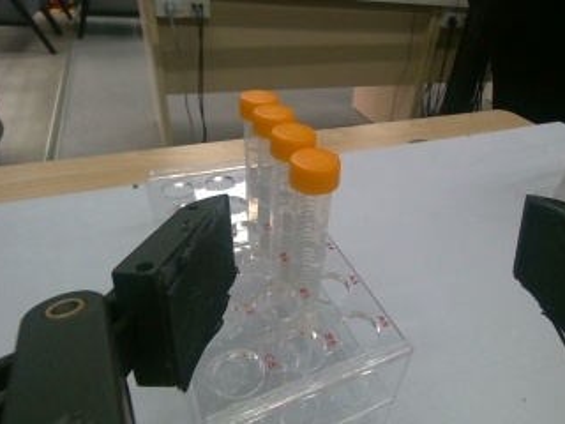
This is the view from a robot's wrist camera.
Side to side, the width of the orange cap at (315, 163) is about 1.9 centimetres.
